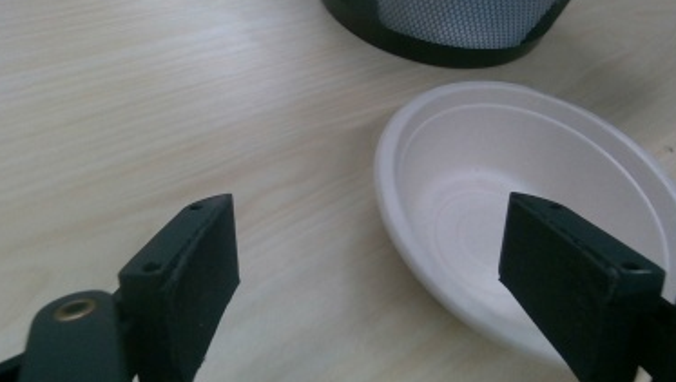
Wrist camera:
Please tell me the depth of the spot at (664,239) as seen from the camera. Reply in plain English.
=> Relative to the camera, the spot at (664,239) sits at a depth of 187 mm.
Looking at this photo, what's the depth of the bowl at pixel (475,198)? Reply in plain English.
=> The camera is separated from the bowl at pixel (475,198) by 207 mm.
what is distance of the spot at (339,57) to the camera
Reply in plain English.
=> The distance from the camera to the spot at (339,57) is 258 mm.
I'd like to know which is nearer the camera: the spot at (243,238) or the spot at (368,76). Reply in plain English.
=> Of the spot at (243,238) and the spot at (368,76), the one in front from the camera's view is the spot at (243,238).
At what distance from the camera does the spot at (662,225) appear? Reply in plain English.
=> The camera is separated from the spot at (662,225) by 190 mm.
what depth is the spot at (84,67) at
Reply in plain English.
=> The camera is separated from the spot at (84,67) by 219 mm.
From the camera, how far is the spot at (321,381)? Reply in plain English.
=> Seen from the camera, the spot at (321,381) lies at a depth of 147 mm.
